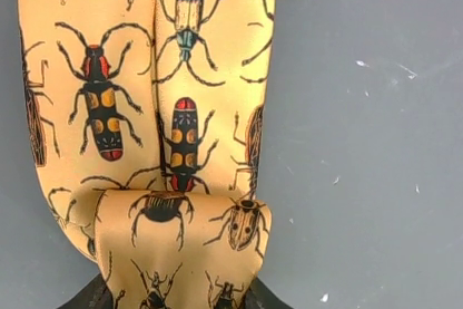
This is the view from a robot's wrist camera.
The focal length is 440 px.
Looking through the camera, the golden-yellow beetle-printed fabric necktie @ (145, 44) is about four inches away.
